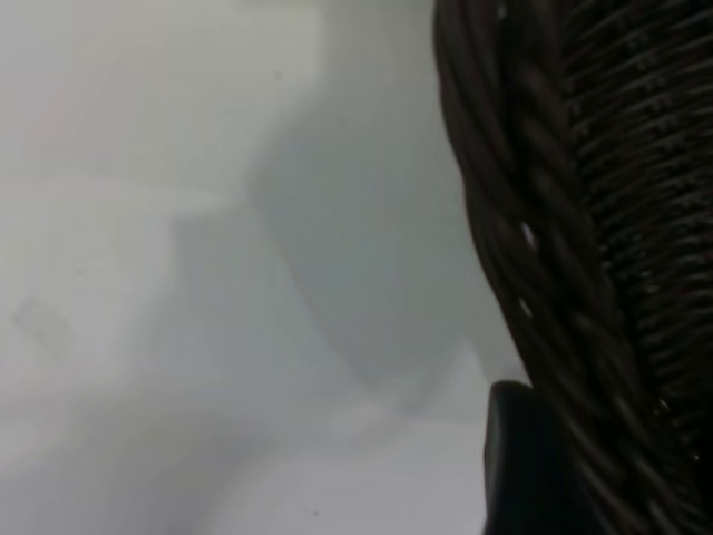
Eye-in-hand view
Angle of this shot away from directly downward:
16 degrees
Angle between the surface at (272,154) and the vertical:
90 degrees
